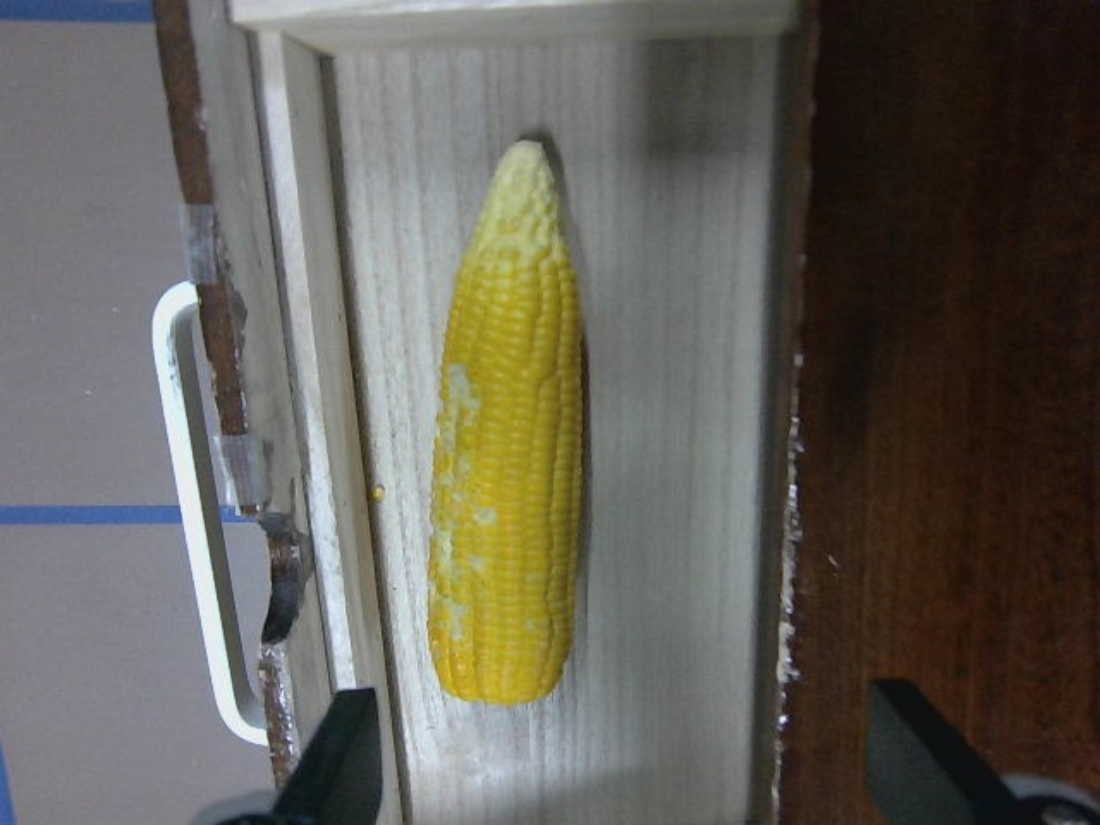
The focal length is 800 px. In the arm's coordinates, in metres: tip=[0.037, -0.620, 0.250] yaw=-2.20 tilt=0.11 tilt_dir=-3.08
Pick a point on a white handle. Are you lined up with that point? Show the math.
White handle: pixel (174, 318)
Spot straight below the gripper: (573, 532)
Offset right in the image ≈ -0.123 m
Offset up in the image ≈ 0.071 m
Image right, in the arm's axes = (cos(yaw), sin(yaw)) = (cos(-2.20), sin(-2.20)) = (-0.589, -0.808)
Image up, in the arm's axes = (-sin(yaw), cos(yaw)) = (0.808, -0.589)
Move = offset right · image right + offset up · image up = -0.123 · (-0.589, -0.808) + 0.071 · (0.808, -0.589) = (0.130, 0.058) m
New position = tip + move = (0.037, -0.620) + (0.130, 0.058) = (0.167, -0.562) m
Length of the move = √(0.130² + 0.058²) = 0.142 m
Lined up (within 0.02 m)? 0.142 ≥ 0.02, so no
